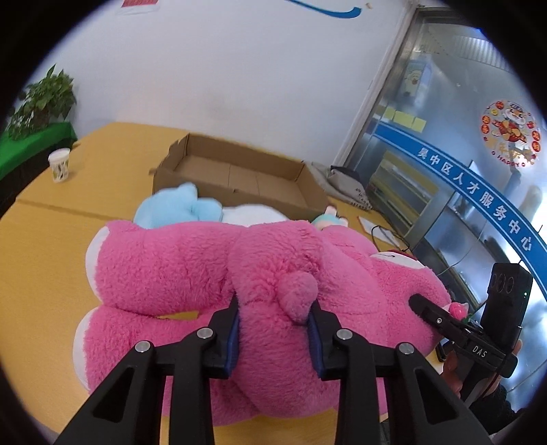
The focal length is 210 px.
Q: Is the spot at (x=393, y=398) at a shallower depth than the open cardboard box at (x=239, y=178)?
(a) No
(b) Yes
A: (b) Yes
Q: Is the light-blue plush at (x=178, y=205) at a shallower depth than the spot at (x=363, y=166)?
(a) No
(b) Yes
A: (b) Yes
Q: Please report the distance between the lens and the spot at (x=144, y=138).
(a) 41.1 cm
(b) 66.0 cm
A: (b) 66.0 cm
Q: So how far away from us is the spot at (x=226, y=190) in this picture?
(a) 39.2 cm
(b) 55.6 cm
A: (a) 39.2 cm
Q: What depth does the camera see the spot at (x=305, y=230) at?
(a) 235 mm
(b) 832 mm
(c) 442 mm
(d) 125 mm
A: (d) 125 mm
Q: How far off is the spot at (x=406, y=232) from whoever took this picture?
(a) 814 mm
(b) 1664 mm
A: (a) 814 mm
